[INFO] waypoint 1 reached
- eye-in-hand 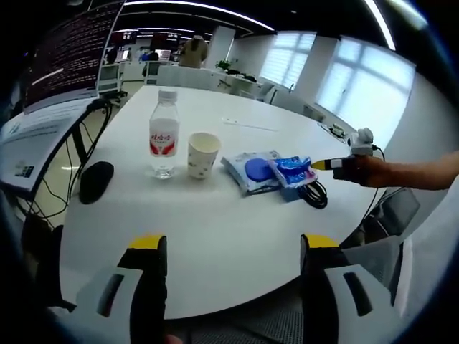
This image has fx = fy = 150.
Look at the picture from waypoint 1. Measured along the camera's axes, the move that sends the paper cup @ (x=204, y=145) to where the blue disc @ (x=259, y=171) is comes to 12 centimetres to the right, 5 centimetres down and 9 centimetres forward.
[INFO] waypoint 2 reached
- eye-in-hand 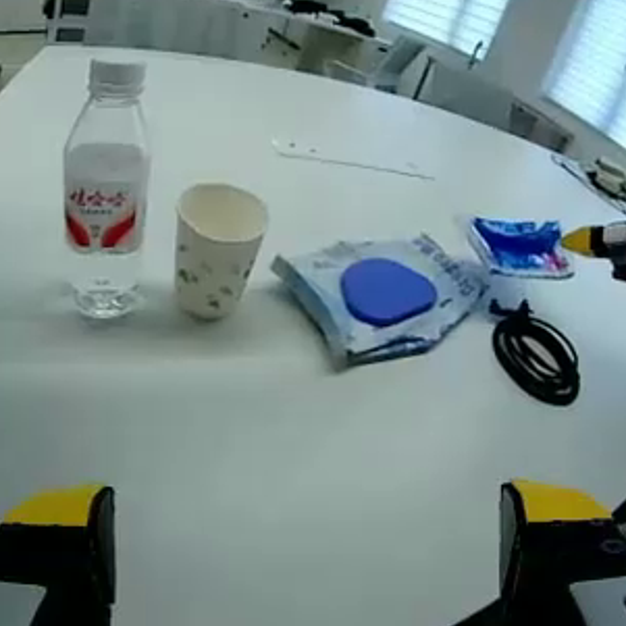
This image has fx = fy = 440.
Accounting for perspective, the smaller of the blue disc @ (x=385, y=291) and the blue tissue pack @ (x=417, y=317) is the blue disc.
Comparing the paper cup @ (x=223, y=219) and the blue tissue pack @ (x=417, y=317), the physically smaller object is the paper cup.
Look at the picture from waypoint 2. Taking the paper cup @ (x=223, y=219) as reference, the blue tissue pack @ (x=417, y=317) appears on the right side in the photo.
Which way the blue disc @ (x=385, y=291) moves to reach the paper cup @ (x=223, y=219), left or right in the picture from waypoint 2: left.
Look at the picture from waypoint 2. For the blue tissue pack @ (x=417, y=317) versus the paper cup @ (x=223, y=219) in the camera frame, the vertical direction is down.
